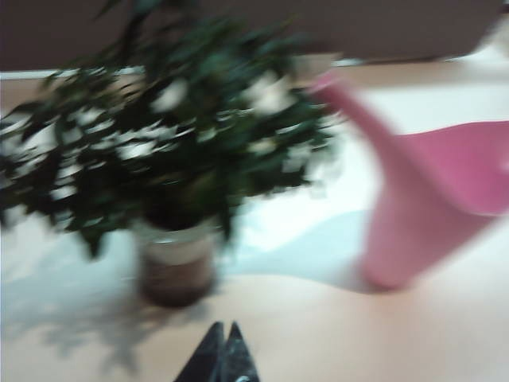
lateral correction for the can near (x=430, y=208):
right
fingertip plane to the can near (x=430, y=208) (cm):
21
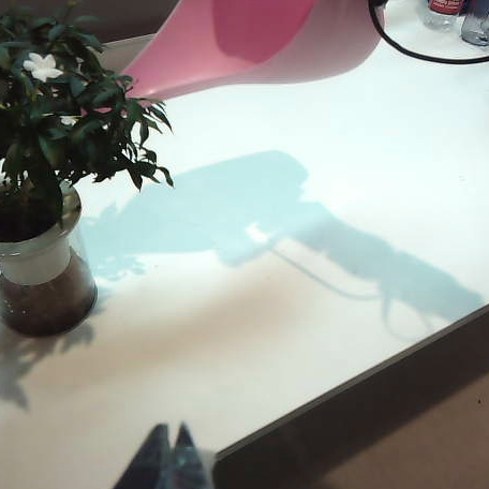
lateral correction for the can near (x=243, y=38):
right
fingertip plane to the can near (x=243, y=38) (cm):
42
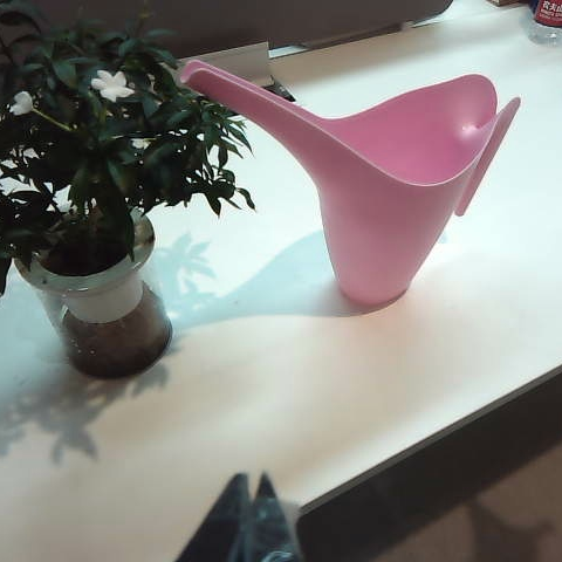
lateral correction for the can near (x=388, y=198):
right
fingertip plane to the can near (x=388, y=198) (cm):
35
